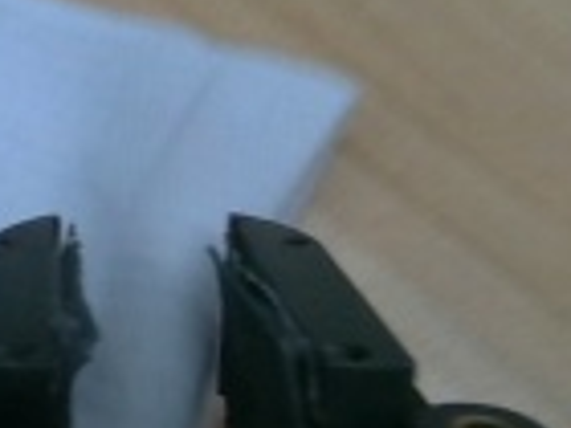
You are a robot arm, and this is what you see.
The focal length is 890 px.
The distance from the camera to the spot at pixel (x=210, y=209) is 127 mm.
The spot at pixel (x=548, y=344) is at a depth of 136 mm.
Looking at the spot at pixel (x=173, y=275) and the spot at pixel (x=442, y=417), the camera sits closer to the spot at pixel (x=442, y=417).
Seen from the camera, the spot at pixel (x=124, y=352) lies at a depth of 101 mm.
